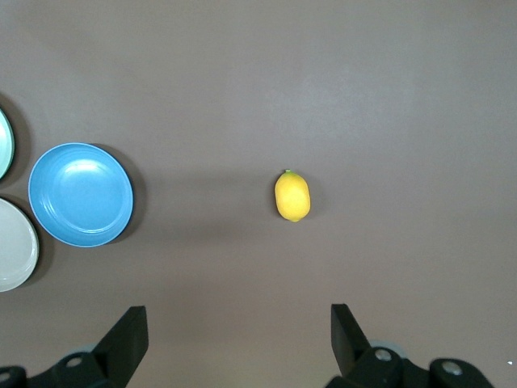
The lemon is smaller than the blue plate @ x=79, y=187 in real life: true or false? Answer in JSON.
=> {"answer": "true"}
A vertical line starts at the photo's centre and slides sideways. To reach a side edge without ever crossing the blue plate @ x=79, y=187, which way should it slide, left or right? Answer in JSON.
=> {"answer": "right"}
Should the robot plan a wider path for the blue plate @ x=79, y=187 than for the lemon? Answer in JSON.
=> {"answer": "yes"}
